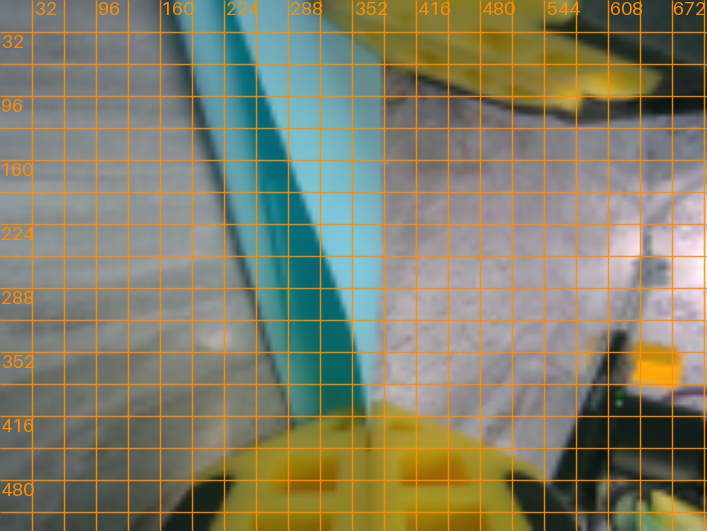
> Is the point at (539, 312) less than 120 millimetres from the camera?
no
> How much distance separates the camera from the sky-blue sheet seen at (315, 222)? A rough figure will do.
Roughly 78 millimetres from the viewpoint.
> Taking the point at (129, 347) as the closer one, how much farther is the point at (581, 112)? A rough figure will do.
Roughly 37 millimetres farther from the camera.
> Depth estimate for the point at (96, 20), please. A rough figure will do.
Maybe 54 millimetres.
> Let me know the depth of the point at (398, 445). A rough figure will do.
About 72 millimetres.
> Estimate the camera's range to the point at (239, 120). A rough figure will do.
The depth is 67 millimetres.
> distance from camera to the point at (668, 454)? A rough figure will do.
It's 286 millimetres away.
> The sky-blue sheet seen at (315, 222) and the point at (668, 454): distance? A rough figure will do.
approx 327 millimetres
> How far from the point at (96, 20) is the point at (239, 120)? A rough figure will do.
About 21 millimetres apart.
